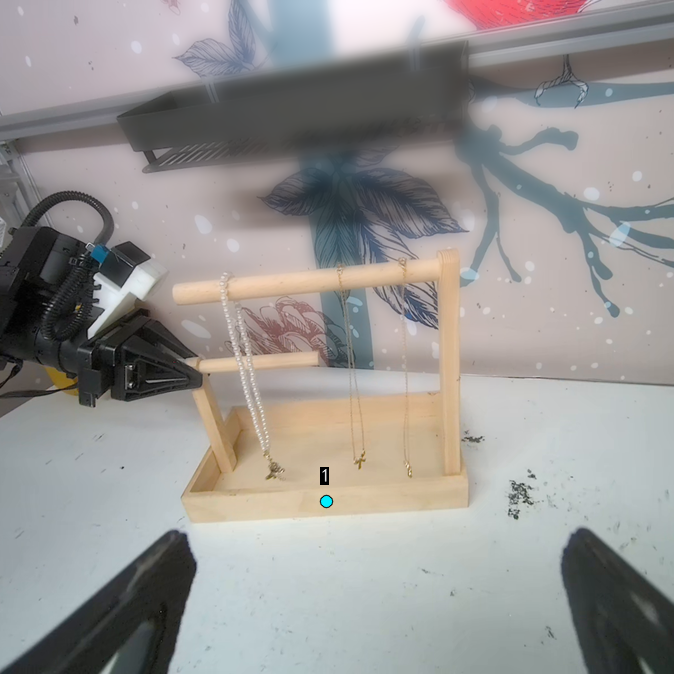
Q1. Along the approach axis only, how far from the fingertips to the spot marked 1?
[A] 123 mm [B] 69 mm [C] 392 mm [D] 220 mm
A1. D

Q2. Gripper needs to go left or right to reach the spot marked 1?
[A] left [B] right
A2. A

